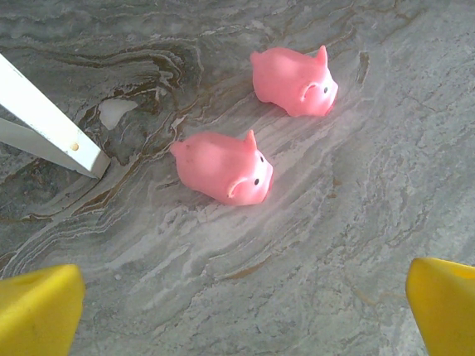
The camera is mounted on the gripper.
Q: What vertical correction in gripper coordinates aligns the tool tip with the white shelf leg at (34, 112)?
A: The gripper should go 3.7 cm up.
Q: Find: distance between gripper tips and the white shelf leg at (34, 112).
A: The gap is 9.2 cm.
